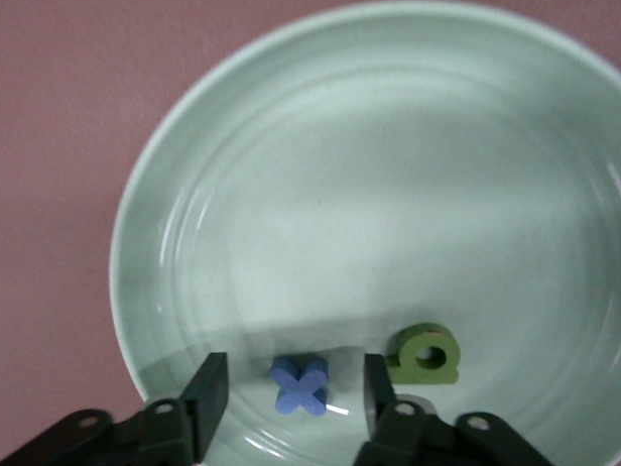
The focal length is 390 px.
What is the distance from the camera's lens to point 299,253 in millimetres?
153

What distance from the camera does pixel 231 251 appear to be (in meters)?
0.16

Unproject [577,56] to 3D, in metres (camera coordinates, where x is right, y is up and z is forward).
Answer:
(0.073, 0.048, 0.105)

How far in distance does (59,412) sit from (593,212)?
24.9 cm

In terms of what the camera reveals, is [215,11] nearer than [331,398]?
Yes

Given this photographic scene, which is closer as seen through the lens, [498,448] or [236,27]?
[498,448]

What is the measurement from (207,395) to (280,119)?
3.88 inches

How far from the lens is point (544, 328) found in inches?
5.91

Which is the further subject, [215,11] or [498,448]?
[215,11]

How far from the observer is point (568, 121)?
12.2 centimetres

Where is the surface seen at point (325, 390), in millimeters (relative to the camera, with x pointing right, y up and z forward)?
(6, -69, 169)

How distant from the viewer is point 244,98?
0.426 ft

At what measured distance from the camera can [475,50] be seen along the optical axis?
11.6 centimetres

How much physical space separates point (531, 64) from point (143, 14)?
0.13 m

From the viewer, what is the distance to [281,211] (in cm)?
15.0

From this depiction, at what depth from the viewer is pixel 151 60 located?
0.14m

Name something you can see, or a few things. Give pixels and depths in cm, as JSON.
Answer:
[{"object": "green plate", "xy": [195, 195], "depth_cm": 14.7}, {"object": "round bowl", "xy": [396, 225], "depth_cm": 14.6}]

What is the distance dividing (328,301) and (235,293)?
0.04 m
